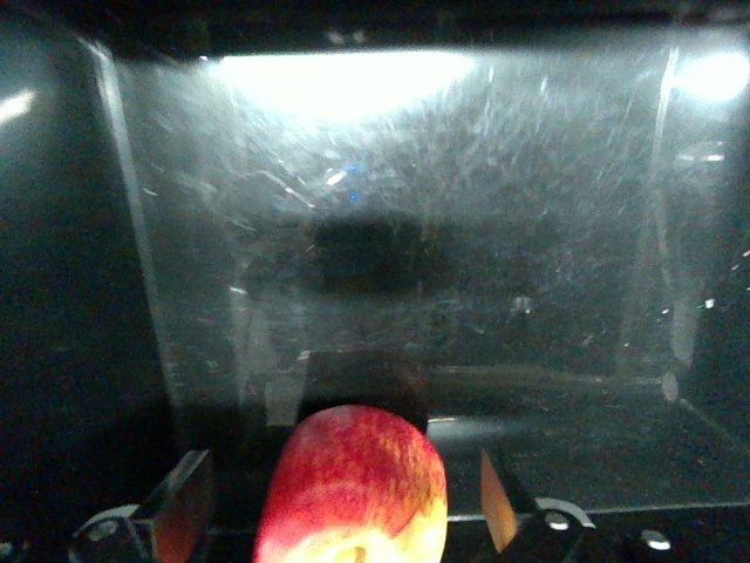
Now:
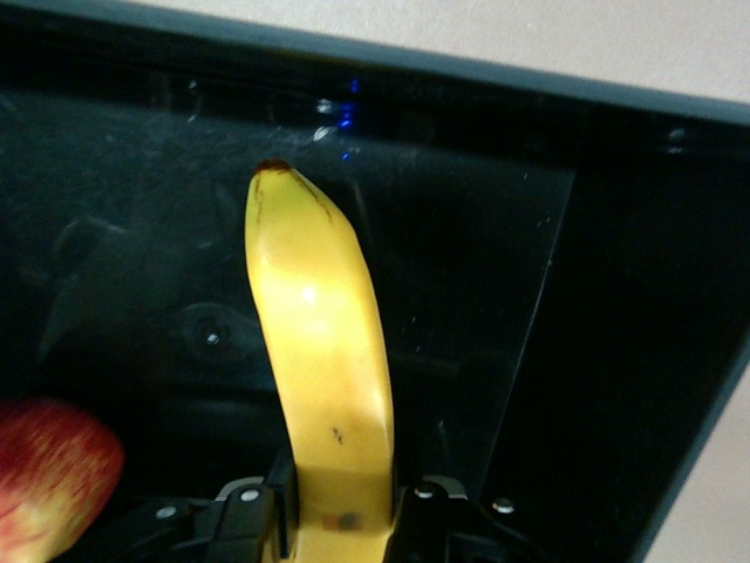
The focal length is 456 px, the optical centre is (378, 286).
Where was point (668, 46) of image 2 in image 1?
out of view
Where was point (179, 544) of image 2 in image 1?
on the gripper
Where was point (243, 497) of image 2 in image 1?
on the gripper
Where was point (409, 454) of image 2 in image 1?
on the gripper
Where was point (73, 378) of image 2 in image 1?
[371, 383]
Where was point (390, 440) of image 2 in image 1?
moved
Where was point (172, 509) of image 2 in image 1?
on the gripper
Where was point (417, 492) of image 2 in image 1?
on the gripper
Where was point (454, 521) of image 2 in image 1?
on the gripper
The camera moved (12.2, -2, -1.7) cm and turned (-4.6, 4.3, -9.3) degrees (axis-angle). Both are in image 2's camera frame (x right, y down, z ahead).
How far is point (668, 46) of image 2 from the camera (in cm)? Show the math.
Match in image 1: out of view, so can't triangulate
Depth by eye ≈ 17.4 cm
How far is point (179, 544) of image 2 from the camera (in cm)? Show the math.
Match in image 1: it moves with the camera, so can't triangulate
Depth by eye ≈ 10.5 cm
